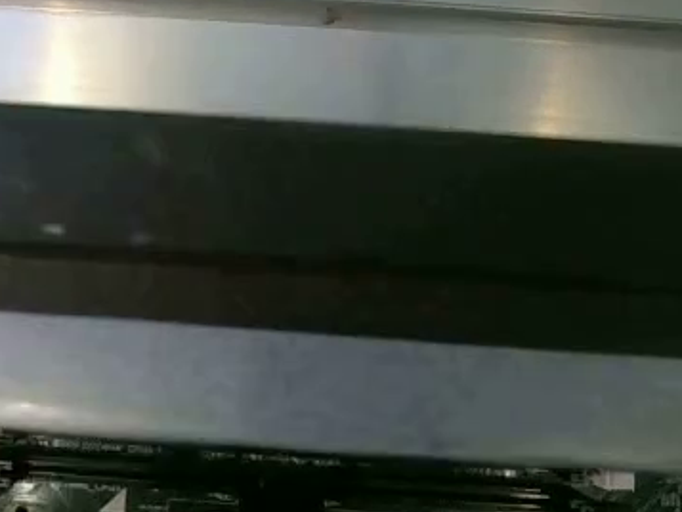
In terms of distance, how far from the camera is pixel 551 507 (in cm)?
19.6

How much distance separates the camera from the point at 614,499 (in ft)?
0.606

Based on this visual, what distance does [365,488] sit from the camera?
0.191 metres

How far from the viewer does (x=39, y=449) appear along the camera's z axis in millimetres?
173

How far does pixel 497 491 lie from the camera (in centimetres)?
19.5
